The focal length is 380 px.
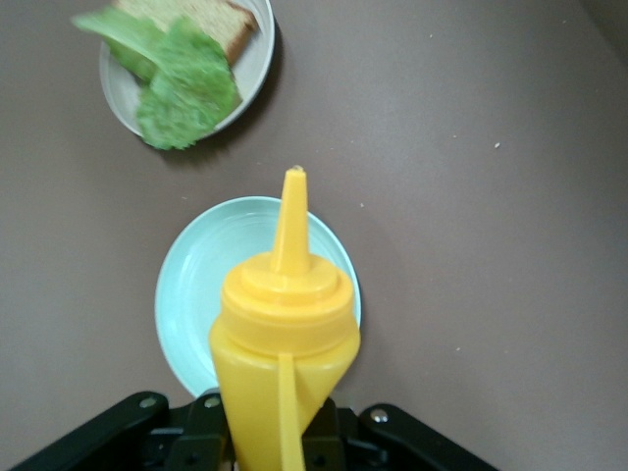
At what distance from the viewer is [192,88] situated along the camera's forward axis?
367 mm

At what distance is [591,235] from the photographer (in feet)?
0.978

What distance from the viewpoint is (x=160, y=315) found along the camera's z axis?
1.206 feet

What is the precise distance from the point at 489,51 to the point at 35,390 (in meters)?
0.591

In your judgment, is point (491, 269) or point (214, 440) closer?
point (214, 440)

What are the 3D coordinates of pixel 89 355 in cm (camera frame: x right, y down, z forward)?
(-25.0, 13.0, 41.5)

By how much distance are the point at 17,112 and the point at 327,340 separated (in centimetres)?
57.3

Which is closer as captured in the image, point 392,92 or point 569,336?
point 569,336

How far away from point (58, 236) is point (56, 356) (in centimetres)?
13.7

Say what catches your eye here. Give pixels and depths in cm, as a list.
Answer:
- yellow squeeze bottle (285, 364): 9.6 cm

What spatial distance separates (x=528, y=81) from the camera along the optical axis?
32.2 centimetres

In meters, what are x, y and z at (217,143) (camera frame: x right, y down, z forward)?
(-0.104, -0.098, 0.398)

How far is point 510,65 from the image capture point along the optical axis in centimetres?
32.8

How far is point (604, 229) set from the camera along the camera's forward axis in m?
0.296

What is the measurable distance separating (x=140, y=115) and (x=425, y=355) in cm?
35.4

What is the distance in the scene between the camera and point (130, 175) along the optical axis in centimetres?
42.4

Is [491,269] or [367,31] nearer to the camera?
[491,269]

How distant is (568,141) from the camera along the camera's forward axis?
309 millimetres
